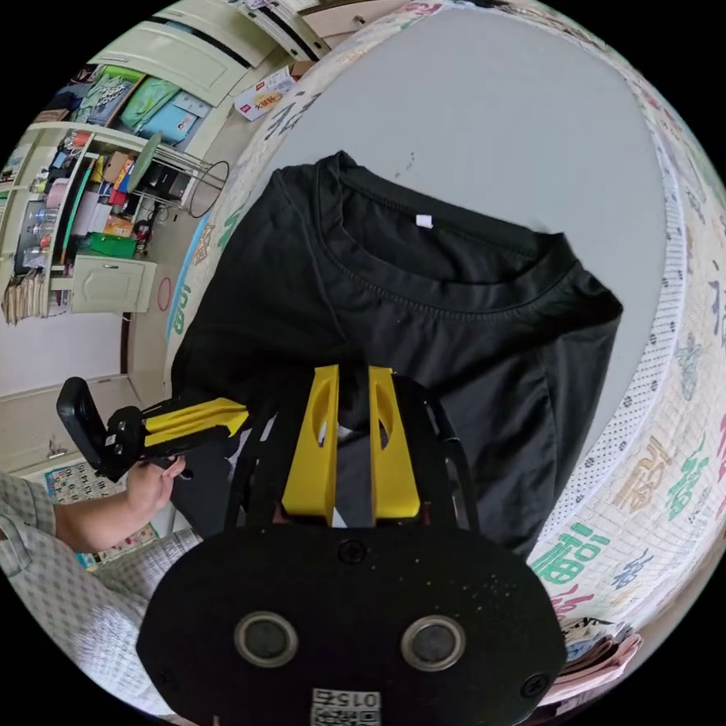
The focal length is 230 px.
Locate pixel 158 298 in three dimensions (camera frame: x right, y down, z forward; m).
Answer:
(-1.603, -0.534, 1.372)

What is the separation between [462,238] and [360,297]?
118 mm

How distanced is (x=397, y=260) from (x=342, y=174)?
128 mm

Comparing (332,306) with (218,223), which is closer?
(332,306)

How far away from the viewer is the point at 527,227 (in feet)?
0.562

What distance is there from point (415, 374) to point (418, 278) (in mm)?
92

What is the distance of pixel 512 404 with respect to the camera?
188 mm

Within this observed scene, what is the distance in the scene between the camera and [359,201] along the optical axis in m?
0.218

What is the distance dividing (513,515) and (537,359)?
168mm

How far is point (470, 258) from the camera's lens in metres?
0.193

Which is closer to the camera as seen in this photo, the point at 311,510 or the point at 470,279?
the point at 311,510

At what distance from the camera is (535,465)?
17.8 centimetres

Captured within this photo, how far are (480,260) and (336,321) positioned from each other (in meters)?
0.157

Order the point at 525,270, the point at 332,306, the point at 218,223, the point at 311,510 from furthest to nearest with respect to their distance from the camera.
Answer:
the point at 218,223
the point at 332,306
the point at 525,270
the point at 311,510

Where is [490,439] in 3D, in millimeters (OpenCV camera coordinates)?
(123, 72, 196)

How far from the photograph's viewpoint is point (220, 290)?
315 millimetres

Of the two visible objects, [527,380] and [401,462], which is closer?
[401,462]

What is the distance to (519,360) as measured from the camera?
0.601 feet

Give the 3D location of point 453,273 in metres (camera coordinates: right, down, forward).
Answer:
(0.084, -0.084, 0.200)

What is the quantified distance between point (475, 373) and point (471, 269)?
9.5cm

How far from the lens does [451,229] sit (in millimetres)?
196

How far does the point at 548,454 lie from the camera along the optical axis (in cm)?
17.4

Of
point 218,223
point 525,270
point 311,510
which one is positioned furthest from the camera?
point 218,223
